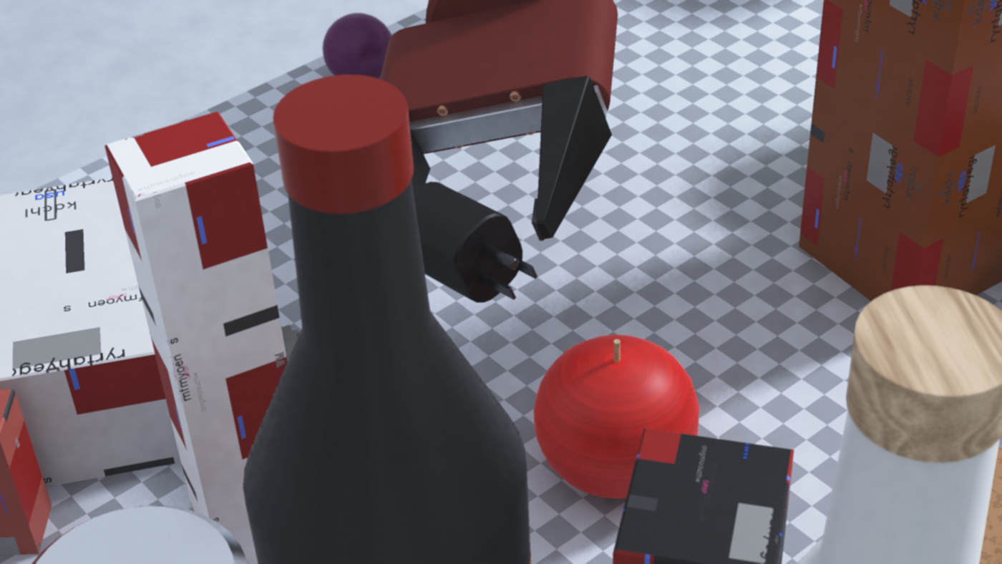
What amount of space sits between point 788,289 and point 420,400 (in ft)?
1.319

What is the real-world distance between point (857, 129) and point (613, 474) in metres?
0.197

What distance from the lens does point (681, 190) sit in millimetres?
830

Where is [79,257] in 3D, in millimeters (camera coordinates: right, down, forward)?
(-182, -11, 705)

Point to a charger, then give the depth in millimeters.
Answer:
(467, 244), 646 millimeters

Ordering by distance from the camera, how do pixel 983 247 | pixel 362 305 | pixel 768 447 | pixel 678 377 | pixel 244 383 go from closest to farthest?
pixel 362 305
pixel 768 447
pixel 244 383
pixel 678 377
pixel 983 247

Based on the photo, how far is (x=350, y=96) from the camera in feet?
1.204

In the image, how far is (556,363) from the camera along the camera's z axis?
2.168 feet

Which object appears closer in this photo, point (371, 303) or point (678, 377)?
point (371, 303)

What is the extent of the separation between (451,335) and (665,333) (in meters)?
0.098

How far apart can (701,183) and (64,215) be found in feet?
1.037

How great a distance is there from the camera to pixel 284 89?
0.915 metres

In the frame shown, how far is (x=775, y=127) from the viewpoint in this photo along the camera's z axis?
86.9 cm

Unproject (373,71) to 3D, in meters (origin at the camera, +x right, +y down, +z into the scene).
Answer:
(-0.070, -0.116, 0.895)

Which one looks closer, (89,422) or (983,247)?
(89,422)

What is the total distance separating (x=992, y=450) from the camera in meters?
0.305

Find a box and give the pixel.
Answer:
(79, 336)

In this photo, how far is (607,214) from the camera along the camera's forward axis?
0.818 m

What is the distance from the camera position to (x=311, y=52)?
7.389ft
